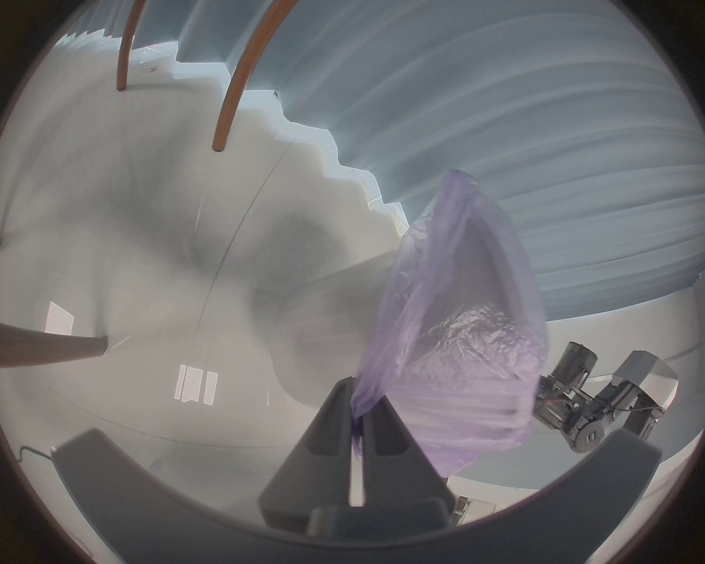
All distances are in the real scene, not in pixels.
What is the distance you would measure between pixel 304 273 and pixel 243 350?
0.662 feet

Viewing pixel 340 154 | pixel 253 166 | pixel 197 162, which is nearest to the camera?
pixel 197 162

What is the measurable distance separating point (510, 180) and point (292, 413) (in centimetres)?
86.9

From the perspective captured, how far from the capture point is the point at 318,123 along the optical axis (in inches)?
17.04

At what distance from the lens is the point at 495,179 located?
47.5 centimetres

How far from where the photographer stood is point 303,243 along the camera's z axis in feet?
1.38

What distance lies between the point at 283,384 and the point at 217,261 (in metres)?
0.26

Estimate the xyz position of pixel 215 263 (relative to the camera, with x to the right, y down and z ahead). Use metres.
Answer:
(-0.239, -0.033, 0.284)

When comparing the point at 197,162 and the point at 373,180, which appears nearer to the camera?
the point at 197,162

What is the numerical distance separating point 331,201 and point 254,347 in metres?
0.41

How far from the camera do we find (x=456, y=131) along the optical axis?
1.314 feet

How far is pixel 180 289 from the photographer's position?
23.8cm

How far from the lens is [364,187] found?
618mm

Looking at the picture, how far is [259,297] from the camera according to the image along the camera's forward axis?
333mm

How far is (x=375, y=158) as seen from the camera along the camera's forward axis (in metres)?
0.53

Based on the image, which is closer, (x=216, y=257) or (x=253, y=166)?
(x=216, y=257)

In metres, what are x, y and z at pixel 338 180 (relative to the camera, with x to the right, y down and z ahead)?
(-0.044, -0.311, 0.533)

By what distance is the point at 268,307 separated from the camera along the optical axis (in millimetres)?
342

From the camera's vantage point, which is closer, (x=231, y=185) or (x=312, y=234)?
(x=231, y=185)

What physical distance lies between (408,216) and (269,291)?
0.61 m

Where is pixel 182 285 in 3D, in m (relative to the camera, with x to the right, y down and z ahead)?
(-0.274, 0.005, 0.241)

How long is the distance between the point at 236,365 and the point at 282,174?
421 mm

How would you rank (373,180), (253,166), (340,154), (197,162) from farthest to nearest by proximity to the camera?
(373,180) → (340,154) → (253,166) → (197,162)
